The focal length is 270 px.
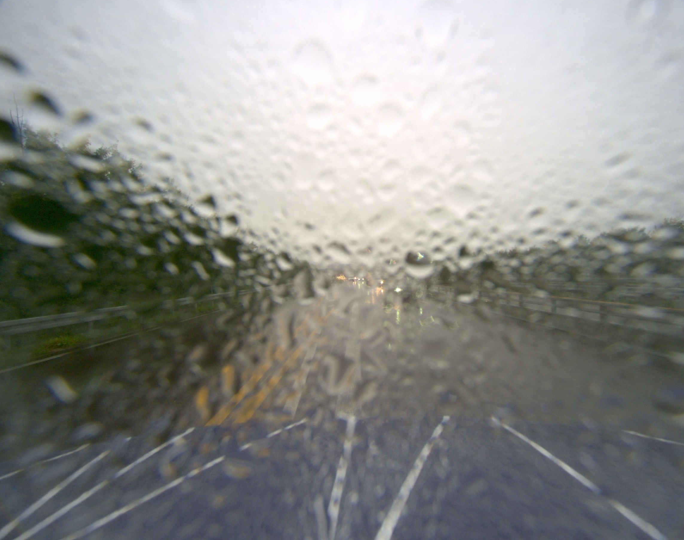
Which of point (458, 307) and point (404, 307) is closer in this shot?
point (458, 307)

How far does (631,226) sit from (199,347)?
2219 inches

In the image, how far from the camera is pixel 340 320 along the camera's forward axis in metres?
10.3

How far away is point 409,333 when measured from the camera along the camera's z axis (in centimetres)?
770

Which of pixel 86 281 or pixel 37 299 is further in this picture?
pixel 86 281

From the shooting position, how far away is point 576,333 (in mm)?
6186

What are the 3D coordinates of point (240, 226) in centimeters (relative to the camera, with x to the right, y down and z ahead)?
(-1209, -508, 3353)

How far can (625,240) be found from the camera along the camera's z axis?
36852 mm

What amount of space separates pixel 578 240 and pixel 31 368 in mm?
63653

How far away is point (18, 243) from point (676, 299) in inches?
909

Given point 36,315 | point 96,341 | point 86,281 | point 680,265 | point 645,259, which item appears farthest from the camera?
point 645,259

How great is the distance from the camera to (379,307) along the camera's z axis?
14.7m

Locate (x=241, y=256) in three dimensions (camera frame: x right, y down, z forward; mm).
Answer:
(-11794, -1515, 33032)

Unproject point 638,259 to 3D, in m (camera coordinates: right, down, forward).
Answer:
(40.62, -1.37, 35.22)

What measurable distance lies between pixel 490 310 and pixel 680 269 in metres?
39.5

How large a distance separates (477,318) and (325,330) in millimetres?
5669

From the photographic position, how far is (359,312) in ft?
40.9

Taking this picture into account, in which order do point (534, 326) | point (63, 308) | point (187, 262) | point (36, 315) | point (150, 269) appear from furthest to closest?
point (187, 262)
point (150, 269)
point (63, 308)
point (36, 315)
point (534, 326)

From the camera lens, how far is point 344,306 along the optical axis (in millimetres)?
15376

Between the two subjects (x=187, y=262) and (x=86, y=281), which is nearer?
(x=86, y=281)

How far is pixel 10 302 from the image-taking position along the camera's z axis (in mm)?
9337

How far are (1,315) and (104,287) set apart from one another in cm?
381

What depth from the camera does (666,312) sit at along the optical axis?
974 cm
